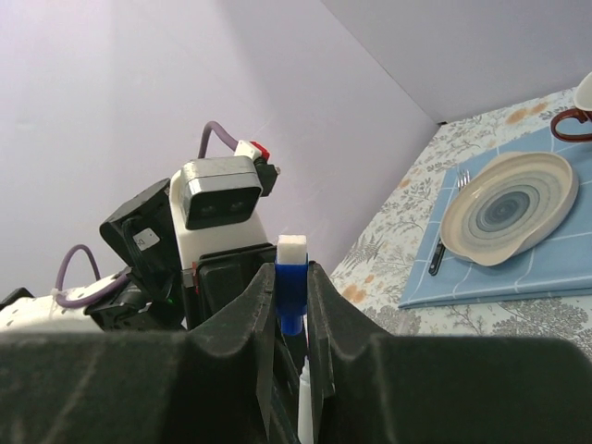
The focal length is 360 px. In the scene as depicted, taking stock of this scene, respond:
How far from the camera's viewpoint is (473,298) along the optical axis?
1.468ft

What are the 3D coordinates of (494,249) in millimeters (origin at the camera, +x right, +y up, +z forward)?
(255, -30, 464)

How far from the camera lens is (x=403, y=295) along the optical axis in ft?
1.828

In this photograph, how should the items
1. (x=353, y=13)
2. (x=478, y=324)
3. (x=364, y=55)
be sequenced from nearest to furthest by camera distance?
(x=478, y=324), (x=353, y=13), (x=364, y=55)

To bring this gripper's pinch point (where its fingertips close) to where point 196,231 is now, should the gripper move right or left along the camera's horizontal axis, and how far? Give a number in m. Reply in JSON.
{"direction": "left", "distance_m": 0.060}

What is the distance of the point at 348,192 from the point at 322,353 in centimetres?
81.5

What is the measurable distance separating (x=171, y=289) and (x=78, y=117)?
1.797 feet

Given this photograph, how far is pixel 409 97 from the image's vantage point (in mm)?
898

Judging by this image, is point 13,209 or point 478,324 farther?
point 13,209

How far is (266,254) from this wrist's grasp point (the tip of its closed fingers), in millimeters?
77

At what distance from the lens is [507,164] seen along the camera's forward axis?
54.6 centimetres

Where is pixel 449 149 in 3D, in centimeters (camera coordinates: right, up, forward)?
(32.9, 16.5, 77.9)

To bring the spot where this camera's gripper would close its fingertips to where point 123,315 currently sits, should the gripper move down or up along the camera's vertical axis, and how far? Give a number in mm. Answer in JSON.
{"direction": "down", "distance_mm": 60}

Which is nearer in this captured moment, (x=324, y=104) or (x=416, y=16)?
(x=416, y=16)

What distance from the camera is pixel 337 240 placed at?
0.867m

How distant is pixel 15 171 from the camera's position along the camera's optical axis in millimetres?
659

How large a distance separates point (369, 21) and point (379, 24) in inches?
1.03

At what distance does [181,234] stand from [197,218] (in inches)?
0.70

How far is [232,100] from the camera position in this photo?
0.774 m

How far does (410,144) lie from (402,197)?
0.184 meters

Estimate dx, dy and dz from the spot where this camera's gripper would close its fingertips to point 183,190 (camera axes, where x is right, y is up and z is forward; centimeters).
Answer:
(-6.2, 3.9, 5.4)

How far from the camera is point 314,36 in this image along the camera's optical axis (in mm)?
818

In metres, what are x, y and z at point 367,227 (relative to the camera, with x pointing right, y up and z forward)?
(0.165, -0.002, 0.844)

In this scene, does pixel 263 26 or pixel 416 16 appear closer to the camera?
pixel 416 16

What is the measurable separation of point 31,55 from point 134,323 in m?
0.623

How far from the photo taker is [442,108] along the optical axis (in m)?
0.855

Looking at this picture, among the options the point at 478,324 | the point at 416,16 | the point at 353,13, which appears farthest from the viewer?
the point at 353,13
